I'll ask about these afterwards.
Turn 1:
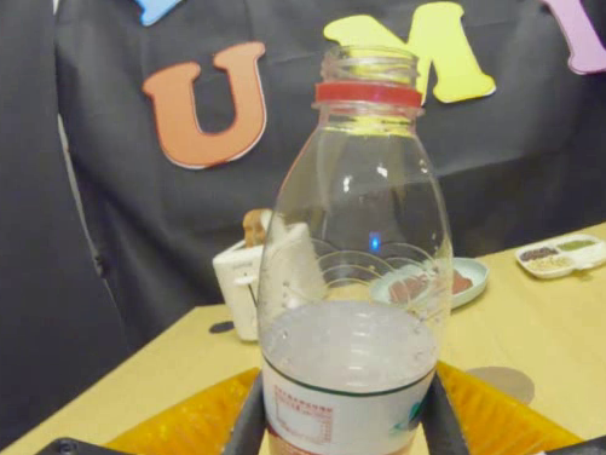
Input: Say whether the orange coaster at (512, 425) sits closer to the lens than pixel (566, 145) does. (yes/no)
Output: yes
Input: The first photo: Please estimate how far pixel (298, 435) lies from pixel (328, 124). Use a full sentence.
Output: Measured point to point, pixel (298, 435) and pixel (328, 124) are 4.4 inches apart.
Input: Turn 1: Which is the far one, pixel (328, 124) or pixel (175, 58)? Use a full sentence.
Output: Of pixel (328, 124) and pixel (175, 58), the one farther from the camera is pixel (175, 58).
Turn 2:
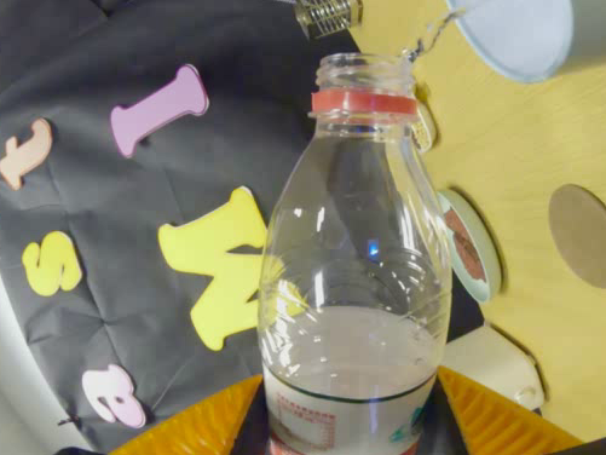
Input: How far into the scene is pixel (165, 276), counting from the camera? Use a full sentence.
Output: The camera sees pixel (165, 276) at a depth of 36.8 inches.
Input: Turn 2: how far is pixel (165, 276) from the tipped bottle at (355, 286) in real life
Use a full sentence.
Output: distance from the tipped bottle at (355, 286) to pixel (165, 276) is roughly 35.8 inches
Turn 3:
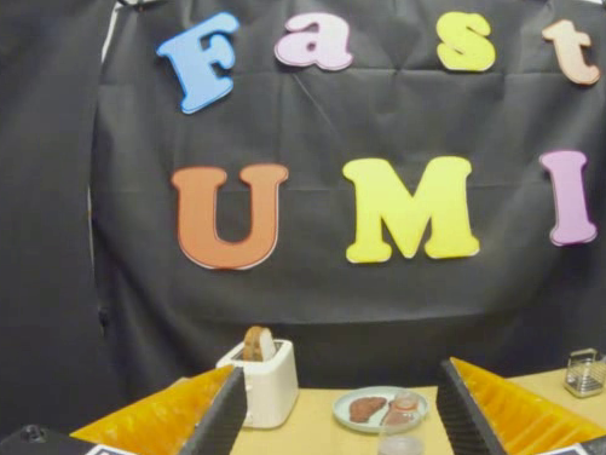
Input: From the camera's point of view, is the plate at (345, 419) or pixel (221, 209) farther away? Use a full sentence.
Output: Depth comparison of pixel (221, 209) and the plate at (345, 419): the farther is pixel (221, 209).
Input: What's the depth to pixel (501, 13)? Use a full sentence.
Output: In camera coordinates, pixel (501, 13) has a depth of 41.5 inches.
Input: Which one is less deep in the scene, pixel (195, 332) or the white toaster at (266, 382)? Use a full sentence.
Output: In this photo, of pixel (195, 332) and the white toaster at (266, 382), the one closer to the camera is the white toaster at (266, 382).
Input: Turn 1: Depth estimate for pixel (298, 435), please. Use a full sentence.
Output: The camera sees pixel (298, 435) at a depth of 4.5 inches.
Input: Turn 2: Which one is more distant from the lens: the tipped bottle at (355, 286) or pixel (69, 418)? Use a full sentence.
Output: Comparing how far the tipped bottle at (355, 286) and pixel (69, 418) are from the camera, the farther is pixel (69, 418).
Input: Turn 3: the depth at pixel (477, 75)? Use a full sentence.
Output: Pixel (477, 75) sits 40.5 inches from the camera.
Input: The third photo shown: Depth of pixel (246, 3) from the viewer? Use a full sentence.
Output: The estimated depth of pixel (246, 3) from the camera is 45.3 inches.
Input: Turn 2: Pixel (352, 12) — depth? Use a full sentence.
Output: From the lens, pixel (352, 12) is about 22.8 inches away.
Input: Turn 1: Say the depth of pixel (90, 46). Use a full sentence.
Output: In camera coordinates, pixel (90, 46) has a depth of 34.7 inches.
